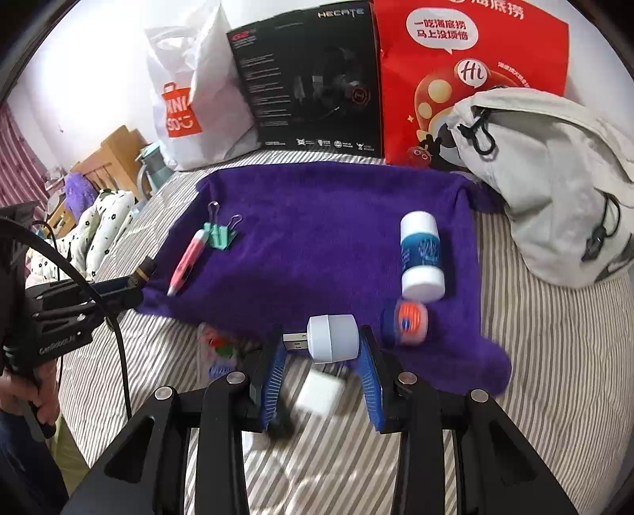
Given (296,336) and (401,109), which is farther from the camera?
(401,109)

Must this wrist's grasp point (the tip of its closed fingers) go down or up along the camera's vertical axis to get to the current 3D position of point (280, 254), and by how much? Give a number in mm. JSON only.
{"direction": "up", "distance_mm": 52}

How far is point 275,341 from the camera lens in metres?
0.102

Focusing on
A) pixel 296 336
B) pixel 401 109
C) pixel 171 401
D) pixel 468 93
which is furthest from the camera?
pixel 401 109

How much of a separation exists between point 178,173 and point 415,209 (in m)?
0.473

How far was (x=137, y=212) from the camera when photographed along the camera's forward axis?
0.641 m

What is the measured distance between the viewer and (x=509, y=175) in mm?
152

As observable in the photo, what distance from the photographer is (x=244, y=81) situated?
10.94 inches

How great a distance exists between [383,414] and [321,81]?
347 millimetres

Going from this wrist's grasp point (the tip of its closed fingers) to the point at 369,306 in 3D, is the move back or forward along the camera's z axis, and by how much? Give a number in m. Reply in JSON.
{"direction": "forward", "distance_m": 0.073}

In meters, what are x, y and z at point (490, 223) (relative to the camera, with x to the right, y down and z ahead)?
(0.197, -0.054, 0.232)

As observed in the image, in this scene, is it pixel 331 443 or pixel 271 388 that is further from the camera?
pixel 331 443

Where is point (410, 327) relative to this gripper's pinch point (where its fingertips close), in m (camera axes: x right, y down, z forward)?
(0.064, 0.006, 0.039)

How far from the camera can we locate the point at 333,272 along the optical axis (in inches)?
8.94

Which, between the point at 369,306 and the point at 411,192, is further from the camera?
the point at 411,192

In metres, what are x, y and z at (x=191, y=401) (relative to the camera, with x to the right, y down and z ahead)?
(-0.045, 0.046, 0.067)

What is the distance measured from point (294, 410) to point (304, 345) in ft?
0.316

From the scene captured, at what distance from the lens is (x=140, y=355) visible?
0.703 ft

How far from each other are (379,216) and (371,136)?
0.444ft

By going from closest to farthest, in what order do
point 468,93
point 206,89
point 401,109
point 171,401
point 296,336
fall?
1. point 171,401
2. point 296,336
3. point 468,93
4. point 401,109
5. point 206,89

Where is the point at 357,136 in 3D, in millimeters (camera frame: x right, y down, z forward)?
(51, -190, 309)

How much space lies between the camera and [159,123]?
330 millimetres

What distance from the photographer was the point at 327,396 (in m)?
0.151

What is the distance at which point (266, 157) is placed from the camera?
0.381 m

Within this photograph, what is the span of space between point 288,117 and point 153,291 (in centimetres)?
30.5

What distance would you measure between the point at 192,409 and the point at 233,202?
29.6cm

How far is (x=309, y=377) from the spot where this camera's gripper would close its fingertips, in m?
0.052
